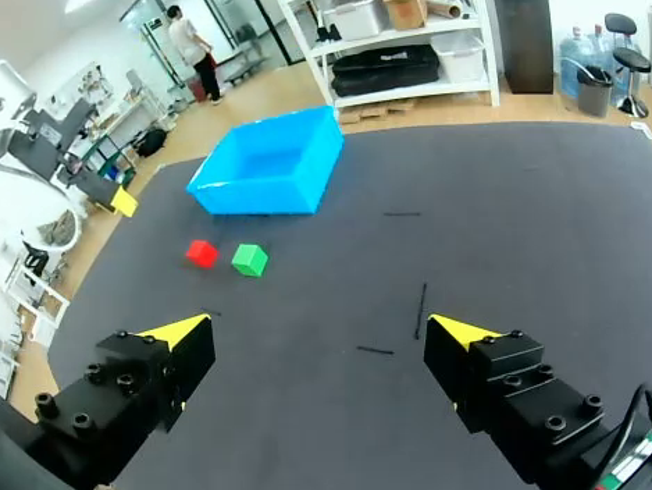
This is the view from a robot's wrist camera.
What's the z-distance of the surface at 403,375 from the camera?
~236 mm
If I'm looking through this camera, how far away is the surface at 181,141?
~3050 mm
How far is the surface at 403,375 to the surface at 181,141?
~3590 mm
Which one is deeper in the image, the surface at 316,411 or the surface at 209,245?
The surface at 209,245
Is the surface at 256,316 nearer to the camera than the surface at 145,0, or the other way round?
The surface at 256,316
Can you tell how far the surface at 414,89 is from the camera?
~1579 mm
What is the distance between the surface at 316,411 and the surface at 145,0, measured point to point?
~5524 mm
